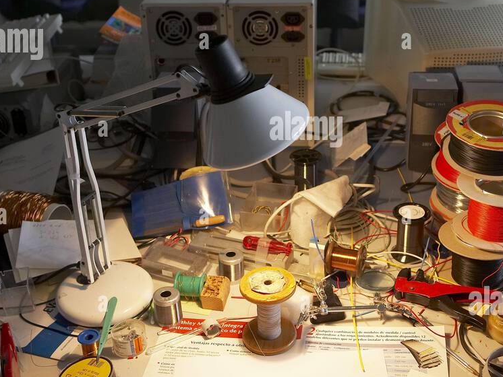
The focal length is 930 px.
In camera coordinates, the desk lamp has a depth of 1.2 meters.
From the camera's viewpoint, the closer of the plastic spool of wire at <490, 139> and the computer tower at <276, 24> is the plastic spool of wire.
Tip to tip, the desk lamp measures about 0.4 meters.
The 3D distance between the red-handled crimping tool at <441, 295> and the computer tower at <276, 24> comes to 0.6 meters.
The distance from the camera to the red-handled crimping tool comes out to 1.4 meters.
